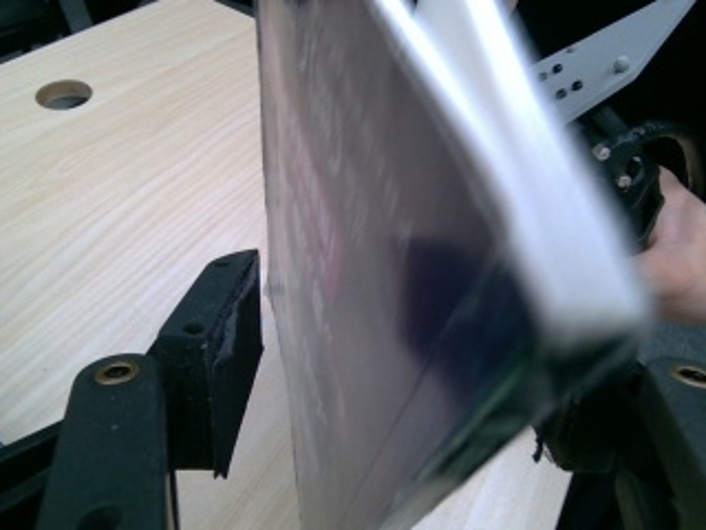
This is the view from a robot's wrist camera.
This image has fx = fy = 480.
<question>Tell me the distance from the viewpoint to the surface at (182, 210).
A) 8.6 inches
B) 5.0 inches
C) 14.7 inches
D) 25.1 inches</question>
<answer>C</answer>
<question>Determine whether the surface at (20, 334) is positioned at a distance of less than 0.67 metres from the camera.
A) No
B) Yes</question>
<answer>B</answer>
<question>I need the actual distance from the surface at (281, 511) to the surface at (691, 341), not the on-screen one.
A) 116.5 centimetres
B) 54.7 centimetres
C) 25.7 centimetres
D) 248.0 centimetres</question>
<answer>A</answer>
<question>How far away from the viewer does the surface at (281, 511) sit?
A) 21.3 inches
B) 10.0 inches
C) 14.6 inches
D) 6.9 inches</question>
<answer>B</answer>
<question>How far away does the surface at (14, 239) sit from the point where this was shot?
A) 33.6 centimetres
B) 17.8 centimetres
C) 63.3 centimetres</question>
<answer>A</answer>
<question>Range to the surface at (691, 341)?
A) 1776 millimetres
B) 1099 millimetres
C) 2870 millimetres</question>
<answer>B</answer>
